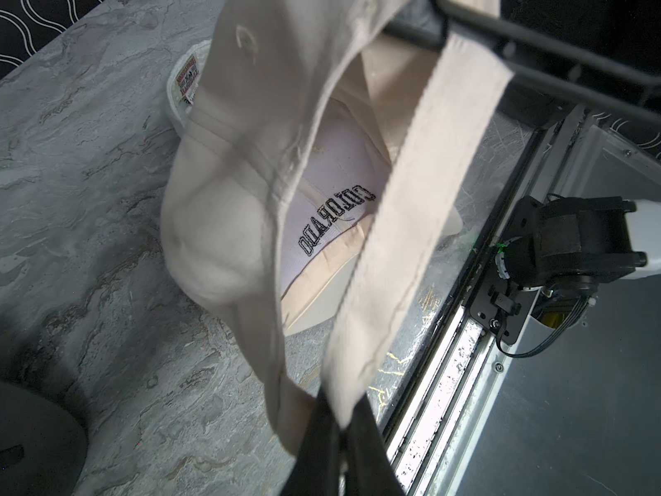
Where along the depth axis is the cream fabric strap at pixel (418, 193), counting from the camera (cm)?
6.8
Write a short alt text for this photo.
Gripper holding a cream cap above a grey marbled surface
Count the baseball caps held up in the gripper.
There is one cap in the gripper.
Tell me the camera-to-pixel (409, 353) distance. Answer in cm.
35.5
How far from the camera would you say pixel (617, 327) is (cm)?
36.1
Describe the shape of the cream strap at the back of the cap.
A long, narrow, flat band
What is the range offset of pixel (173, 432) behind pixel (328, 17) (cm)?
26.2
